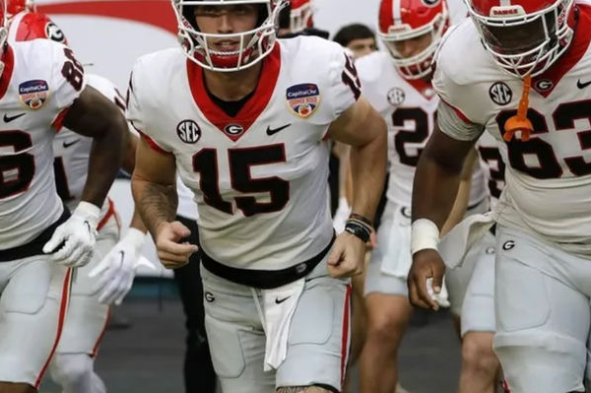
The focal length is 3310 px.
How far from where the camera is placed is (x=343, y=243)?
9.63m

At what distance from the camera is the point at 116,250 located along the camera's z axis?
1092 cm

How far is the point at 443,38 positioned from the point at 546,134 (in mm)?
586

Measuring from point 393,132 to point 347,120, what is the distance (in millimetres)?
3711

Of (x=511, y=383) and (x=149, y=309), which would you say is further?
(x=149, y=309)

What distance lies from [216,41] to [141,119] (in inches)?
22.5

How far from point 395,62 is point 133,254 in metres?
2.93

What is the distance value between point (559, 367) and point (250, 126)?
3.84 ft

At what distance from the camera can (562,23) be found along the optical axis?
891 centimetres

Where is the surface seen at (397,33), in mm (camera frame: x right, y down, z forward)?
(417, -665, 13533)

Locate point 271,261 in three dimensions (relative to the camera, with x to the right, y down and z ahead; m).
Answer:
(-0.07, 0.19, 9.92)

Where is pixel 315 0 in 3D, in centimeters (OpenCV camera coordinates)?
(12, -113, 1911)

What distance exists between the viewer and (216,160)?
9671 mm

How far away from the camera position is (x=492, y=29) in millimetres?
8926

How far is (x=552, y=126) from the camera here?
9.22 metres

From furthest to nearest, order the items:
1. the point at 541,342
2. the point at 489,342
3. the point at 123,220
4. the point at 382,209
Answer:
1. the point at 123,220
2. the point at 382,209
3. the point at 489,342
4. the point at 541,342

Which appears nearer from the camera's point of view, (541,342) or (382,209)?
(541,342)

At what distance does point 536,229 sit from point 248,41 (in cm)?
104

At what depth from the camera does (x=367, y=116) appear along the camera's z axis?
999cm

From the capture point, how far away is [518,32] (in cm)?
889

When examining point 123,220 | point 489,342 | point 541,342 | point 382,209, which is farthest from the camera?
point 123,220

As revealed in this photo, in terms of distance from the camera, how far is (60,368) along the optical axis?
11804 millimetres

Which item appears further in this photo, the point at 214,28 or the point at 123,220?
the point at 123,220
